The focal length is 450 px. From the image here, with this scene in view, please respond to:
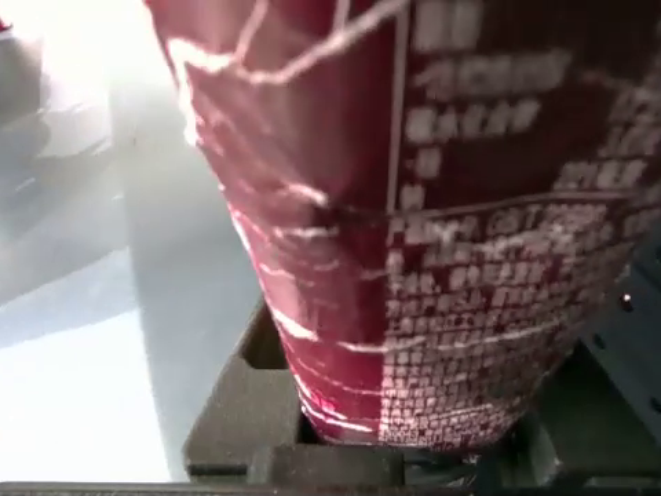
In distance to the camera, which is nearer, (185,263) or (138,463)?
(138,463)

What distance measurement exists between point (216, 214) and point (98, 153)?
4.16 inches

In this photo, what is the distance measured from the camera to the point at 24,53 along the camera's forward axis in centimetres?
39.7

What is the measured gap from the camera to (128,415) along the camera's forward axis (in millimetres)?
186

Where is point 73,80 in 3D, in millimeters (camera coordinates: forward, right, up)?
(364, -199, 130)

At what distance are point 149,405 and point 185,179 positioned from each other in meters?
0.138

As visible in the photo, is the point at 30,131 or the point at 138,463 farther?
the point at 30,131

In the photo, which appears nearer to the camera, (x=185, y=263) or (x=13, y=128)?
(x=185, y=263)

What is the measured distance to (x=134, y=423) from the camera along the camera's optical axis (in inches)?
7.24

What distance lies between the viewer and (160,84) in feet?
1.151

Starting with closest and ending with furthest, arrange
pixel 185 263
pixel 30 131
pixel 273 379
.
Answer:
pixel 273 379 → pixel 185 263 → pixel 30 131

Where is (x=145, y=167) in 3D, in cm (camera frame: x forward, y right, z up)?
(28.8, -11.4, 5.0)

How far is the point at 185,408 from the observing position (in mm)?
185

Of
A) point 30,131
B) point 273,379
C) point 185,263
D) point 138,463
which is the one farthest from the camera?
point 30,131

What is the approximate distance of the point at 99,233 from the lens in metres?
0.253

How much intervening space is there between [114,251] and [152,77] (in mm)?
177

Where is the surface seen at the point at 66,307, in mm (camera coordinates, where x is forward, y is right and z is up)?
(223, -125, -28)

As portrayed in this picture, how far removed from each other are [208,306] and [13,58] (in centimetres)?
33.0

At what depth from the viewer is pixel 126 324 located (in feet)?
0.703

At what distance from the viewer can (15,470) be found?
178 mm

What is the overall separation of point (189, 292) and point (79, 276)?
60 mm

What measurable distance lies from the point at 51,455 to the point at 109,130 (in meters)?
0.214

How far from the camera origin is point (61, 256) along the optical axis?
0.803 feet
